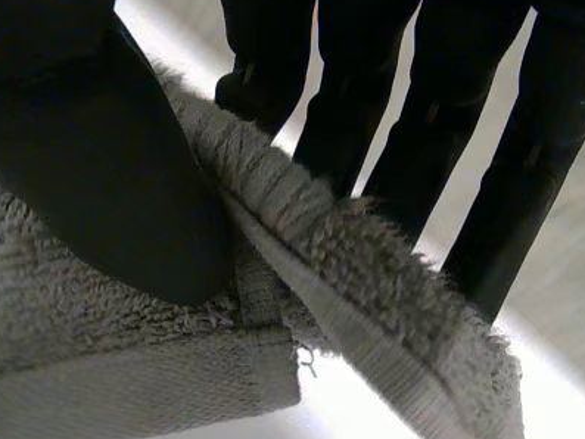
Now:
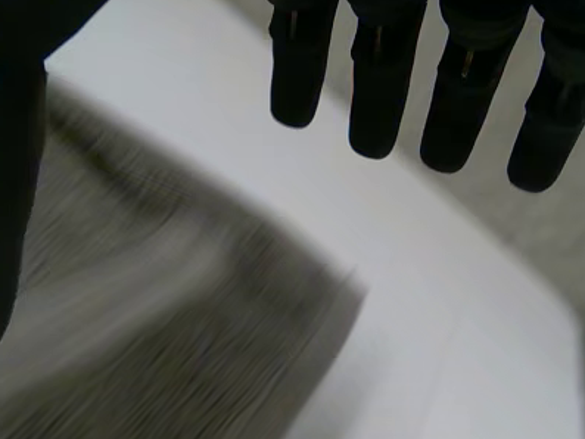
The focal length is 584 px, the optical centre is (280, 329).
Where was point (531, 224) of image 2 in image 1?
out of view
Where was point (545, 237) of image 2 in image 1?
out of view
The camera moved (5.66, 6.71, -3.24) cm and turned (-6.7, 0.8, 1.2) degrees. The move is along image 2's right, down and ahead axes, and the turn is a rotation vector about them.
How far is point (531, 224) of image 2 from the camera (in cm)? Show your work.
In image 1: out of view, so can't triangulate
Estimated depth ≈ 58.9 cm
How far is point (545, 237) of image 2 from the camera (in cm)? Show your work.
In image 1: out of view, so can't triangulate
Estimated depth ≈ 59.0 cm
